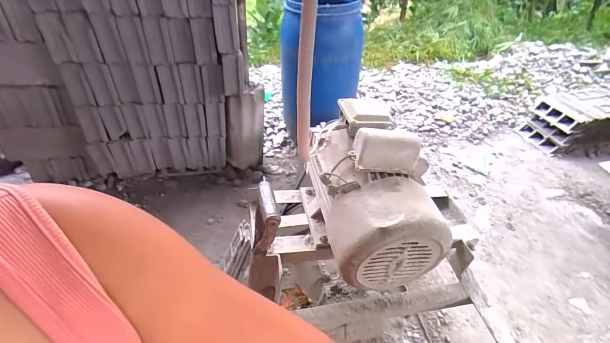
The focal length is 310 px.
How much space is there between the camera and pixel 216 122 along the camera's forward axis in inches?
69.99

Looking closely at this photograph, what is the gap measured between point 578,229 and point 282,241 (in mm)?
2069

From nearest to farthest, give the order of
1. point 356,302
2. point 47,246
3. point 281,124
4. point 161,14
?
point 47,246
point 356,302
point 161,14
point 281,124

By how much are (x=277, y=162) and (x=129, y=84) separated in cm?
102.1

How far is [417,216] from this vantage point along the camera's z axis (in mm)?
609

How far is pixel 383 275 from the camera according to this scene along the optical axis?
0.697 metres

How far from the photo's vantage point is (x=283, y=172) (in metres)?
2.078

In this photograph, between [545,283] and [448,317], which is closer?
[448,317]

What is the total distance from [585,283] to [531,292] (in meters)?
0.335

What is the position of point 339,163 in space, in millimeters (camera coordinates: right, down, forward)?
(84, -18, 755)

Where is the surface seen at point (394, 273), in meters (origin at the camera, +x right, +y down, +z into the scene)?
(0.199, 0.229, 0.701)

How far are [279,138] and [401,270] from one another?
1912mm

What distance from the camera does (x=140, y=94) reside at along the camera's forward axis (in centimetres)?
158.9

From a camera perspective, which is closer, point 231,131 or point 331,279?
point 331,279

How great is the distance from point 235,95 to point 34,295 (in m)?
1.570

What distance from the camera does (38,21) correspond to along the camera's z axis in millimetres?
1335

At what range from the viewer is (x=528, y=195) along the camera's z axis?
2.140m

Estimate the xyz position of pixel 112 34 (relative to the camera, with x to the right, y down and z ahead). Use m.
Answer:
(-0.851, -0.607, 1.387)

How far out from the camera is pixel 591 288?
1.619 metres

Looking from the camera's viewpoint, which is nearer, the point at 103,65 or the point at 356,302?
the point at 356,302

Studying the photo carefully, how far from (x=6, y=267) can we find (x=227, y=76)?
1527mm

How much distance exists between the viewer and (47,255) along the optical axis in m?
0.162

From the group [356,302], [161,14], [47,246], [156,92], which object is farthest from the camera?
[156,92]
